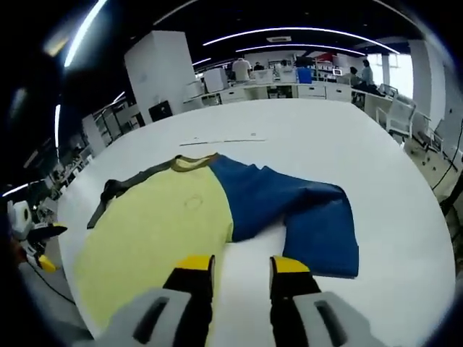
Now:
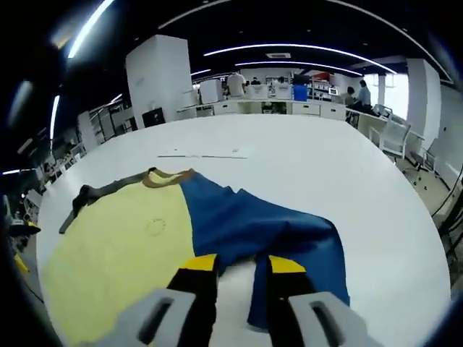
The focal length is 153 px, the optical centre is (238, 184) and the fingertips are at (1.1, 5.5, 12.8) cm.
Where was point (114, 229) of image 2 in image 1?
[152, 212]
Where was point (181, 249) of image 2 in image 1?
[221, 218]
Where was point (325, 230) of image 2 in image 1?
[337, 194]
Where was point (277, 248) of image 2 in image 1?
[299, 209]
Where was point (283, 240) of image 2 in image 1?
[304, 203]
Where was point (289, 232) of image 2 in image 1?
[308, 196]
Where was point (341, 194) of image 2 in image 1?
[348, 167]
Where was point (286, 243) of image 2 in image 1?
[306, 206]
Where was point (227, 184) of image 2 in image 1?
[251, 163]
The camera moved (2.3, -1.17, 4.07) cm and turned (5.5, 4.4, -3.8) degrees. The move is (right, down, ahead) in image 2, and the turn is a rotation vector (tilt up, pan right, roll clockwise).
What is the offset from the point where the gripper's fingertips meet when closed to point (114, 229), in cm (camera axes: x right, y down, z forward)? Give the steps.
Match in image 1: (152, 212)
Lens distortion: too large to triangulate
Depth: about 17.3 cm
Right of the camera: about -19.5 cm
Down from the camera: about 7.0 cm
Offset = (right, down, depth) - fingertips = (-19.5, 7.0, 17.3) - (1.1, 5.5, 12.8) = (-20.6, 1.5, 4.5) cm
Between the fingers? no
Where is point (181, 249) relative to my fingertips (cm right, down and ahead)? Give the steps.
Match in image 1: (221, 218)
Lens distortion: too large to triangulate
Depth: about 14.7 cm
Right of the camera: about -6.2 cm
Down from the camera: about 7.1 cm
Offset = (right, down, depth) - fingertips = (-6.2, 7.1, 14.7) - (1.1, 5.5, 12.8) = (-7.3, 1.6, 1.9) cm
Between the fingers? no
